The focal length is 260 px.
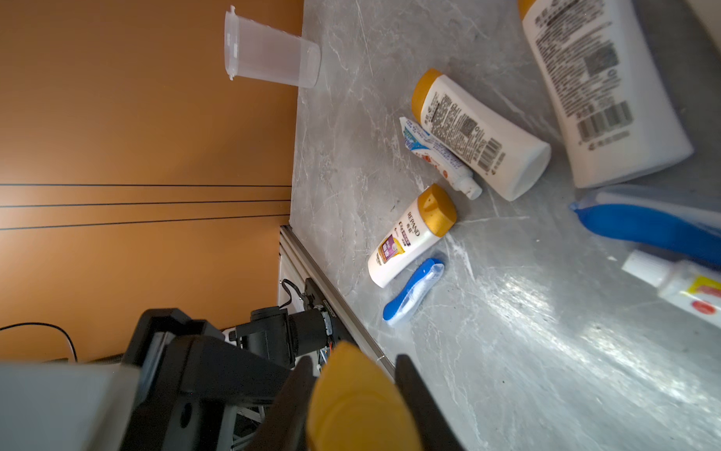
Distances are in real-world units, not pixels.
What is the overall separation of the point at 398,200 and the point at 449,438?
238 millimetres

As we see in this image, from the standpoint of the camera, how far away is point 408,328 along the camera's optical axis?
289 mm

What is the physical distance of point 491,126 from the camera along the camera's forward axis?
0.552ft

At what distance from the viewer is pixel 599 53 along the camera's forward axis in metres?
0.122

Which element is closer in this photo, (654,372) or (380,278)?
(654,372)

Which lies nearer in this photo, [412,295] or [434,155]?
[434,155]

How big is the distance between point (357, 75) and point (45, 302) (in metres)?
0.694

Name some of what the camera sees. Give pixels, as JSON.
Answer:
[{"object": "orange cap", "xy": [352, 408]}]

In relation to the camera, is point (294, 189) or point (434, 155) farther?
point (294, 189)

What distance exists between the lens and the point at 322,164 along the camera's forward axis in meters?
0.447

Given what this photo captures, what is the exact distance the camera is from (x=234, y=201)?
1.981 feet

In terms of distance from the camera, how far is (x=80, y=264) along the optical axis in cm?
49.3

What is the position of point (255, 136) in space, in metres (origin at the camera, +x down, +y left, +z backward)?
(-0.187, 0.237, -0.580)

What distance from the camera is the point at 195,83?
492 mm

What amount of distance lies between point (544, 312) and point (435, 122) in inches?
5.78

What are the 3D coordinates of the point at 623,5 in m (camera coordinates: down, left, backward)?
(-0.092, -0.119, -0.119)

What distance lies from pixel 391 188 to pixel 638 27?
20.5 centimetres

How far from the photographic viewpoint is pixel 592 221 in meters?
0.141
